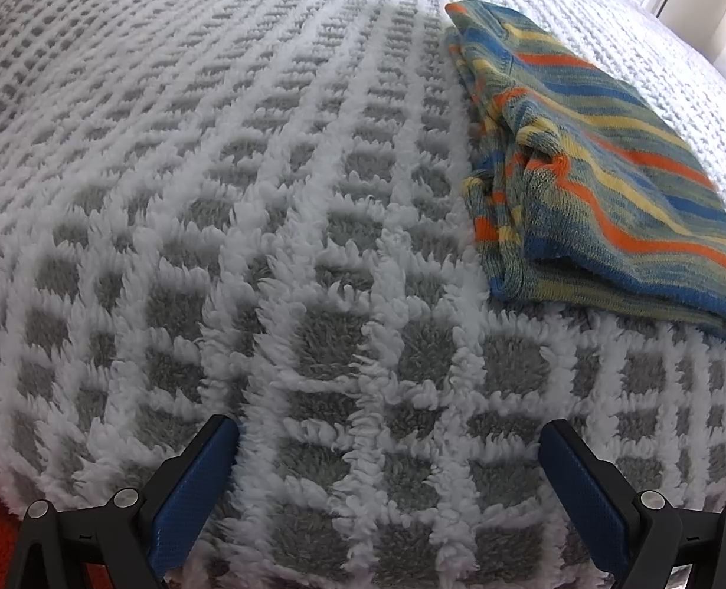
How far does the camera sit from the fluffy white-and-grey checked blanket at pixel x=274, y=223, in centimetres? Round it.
12 cm

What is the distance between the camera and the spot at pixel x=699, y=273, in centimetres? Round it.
10 cm

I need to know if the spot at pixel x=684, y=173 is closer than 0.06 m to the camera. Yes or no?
no

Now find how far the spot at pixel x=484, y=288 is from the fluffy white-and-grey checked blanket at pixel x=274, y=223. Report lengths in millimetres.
73 mm

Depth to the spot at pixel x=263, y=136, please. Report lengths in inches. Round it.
6 in

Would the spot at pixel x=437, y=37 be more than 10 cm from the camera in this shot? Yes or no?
yes

